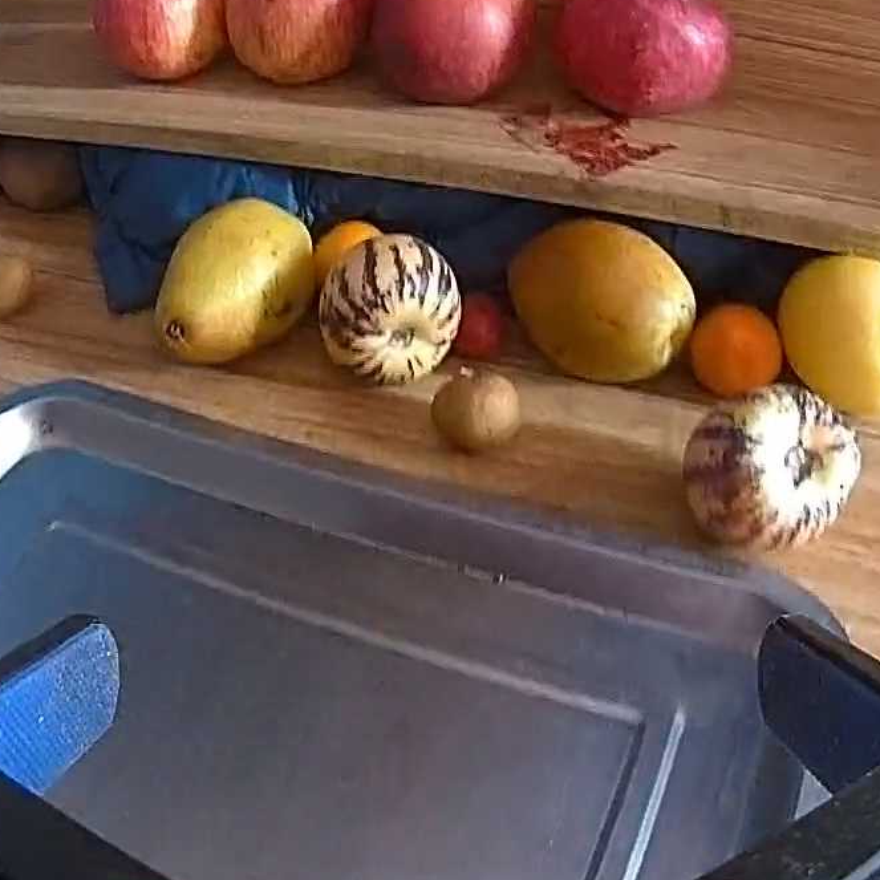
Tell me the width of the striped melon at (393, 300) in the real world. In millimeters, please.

49 mm

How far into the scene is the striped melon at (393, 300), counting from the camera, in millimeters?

334 mm

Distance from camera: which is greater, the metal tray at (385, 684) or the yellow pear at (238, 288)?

The yellow pear

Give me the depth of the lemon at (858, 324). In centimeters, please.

31.9 cm

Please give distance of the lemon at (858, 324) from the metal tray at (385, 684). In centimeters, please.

19.6 cm

